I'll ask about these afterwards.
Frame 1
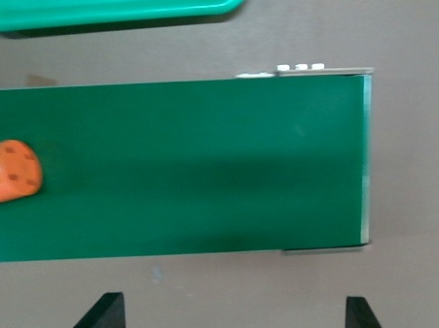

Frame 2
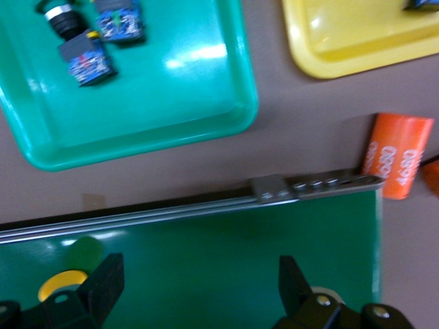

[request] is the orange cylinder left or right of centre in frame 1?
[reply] left
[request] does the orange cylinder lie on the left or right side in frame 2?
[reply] right
